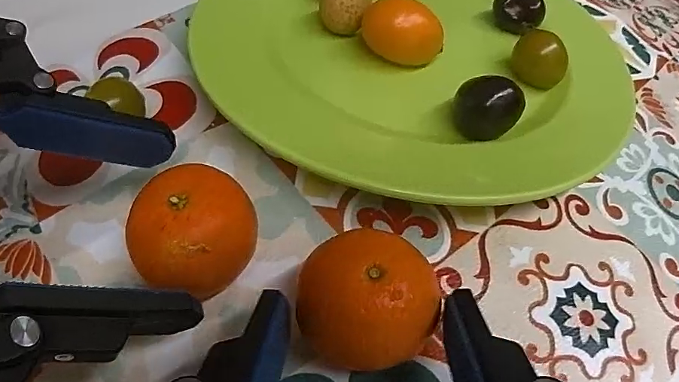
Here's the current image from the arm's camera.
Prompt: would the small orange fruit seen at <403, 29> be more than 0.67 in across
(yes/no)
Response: Yes.

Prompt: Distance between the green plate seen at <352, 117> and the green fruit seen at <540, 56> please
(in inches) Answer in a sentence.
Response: The distance from the green plate seen at <352, 117> to the green fruit seen at <540, 56> is 3.7 in.

